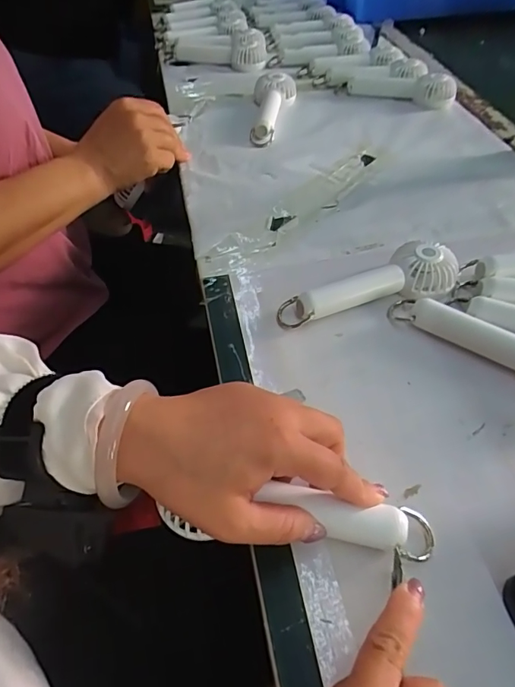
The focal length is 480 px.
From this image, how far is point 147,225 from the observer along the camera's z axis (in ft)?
5.161

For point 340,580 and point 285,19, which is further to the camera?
point 285,19

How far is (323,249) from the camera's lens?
18.20 inches

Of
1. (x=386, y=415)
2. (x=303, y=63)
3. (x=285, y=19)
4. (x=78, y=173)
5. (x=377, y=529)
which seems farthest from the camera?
(x=285, y=19)

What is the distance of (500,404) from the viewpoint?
13.73 inches

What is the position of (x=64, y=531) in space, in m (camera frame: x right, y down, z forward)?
(-0.107, 0.104, 0.263)

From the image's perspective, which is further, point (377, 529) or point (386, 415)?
point (386, 415)

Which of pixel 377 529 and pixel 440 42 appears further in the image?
pixel 440 42

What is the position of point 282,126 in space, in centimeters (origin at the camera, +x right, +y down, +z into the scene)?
(3.3, -29.0, 63.8)

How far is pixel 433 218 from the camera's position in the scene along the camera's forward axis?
0.496m

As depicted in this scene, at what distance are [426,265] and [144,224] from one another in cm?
129.0

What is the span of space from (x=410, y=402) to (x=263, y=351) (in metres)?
0.118

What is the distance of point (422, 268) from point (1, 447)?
340 mm

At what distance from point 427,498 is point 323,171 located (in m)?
0.392

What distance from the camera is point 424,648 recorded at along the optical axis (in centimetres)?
25.0

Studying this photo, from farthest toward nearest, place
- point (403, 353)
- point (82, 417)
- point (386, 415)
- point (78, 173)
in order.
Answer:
1. point (78, 173)
2. point (403, 353)
3. point (386, 415)
4. point (82, 417)

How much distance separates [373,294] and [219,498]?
23.9 centimetres

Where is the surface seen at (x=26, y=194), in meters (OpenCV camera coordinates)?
(-0.207, -0.134, 0.428)

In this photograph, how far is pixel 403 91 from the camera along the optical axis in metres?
0.684

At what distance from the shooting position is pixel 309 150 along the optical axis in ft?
1.930

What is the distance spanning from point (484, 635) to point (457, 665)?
0.023 meters

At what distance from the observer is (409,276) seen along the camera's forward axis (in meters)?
0.409

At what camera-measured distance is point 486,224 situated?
0.495 meters
